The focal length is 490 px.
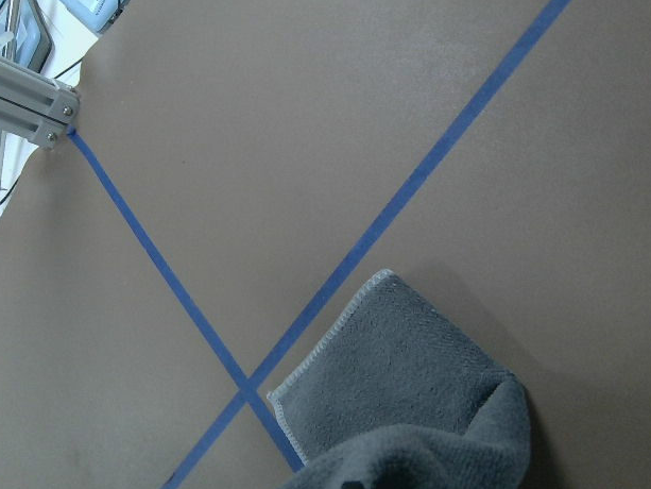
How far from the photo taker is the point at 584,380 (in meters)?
0.23

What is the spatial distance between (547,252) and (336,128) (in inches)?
6.35

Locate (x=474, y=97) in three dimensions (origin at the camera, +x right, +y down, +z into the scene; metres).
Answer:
(0.087, -0.087, 0.288)

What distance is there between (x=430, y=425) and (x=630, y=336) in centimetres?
10.6

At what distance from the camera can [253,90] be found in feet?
1.28

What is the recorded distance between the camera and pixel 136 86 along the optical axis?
0.48 meters

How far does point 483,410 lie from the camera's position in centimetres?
23.9

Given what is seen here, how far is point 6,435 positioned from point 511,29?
0.56m

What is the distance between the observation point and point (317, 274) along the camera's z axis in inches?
12.74

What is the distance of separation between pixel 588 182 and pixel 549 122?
0.129ft

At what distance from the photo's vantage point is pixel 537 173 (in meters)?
0.26

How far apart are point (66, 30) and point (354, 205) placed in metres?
0.71

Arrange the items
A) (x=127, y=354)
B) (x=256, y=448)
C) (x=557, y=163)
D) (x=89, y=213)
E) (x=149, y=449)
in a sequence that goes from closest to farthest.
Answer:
1. (x=557, y=163)
2. (x=256, y=448)
3. (x=149, y=449)
4. (x=127, y=354)
5. (x=89, y=213)

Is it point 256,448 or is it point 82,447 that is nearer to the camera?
point 256,448

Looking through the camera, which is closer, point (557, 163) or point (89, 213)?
point (557, 163)

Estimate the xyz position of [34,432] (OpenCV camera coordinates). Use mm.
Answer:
(-274, 177, 460)

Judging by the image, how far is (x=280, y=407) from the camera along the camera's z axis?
0.32 m

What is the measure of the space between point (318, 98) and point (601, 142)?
0.19m

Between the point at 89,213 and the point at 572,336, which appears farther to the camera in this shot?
the point at 89,213

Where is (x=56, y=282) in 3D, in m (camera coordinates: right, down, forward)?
(-0.267, 0.037, 0.487)

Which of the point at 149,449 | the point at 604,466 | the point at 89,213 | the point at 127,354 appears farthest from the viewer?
the point at 89,213

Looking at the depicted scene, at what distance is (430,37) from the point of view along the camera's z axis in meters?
0.31

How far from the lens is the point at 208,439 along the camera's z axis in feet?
1.13
